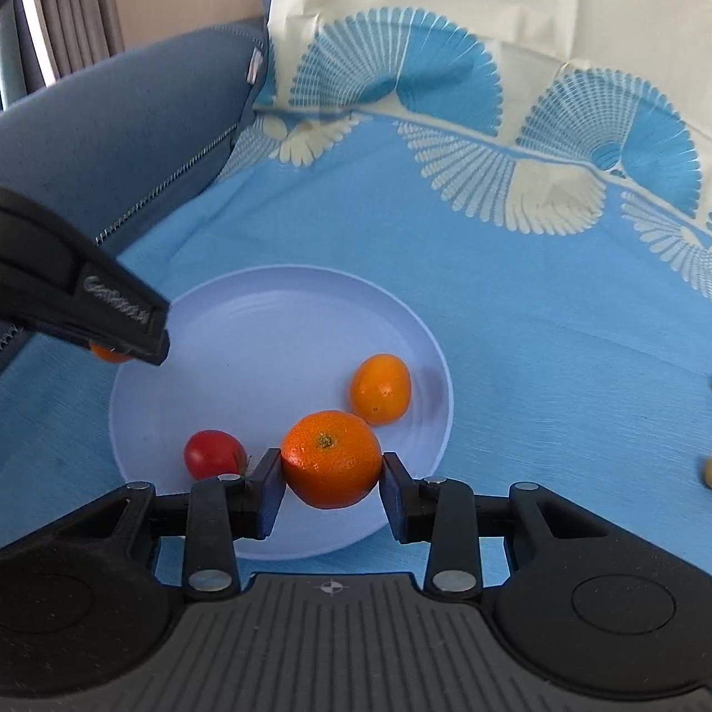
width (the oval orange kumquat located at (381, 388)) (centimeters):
3.4
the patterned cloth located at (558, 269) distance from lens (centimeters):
31.8
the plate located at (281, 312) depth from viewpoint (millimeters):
273
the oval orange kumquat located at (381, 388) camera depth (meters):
0.216
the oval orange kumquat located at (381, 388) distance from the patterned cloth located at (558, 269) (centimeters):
22.1
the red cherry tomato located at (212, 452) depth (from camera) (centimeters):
19.6
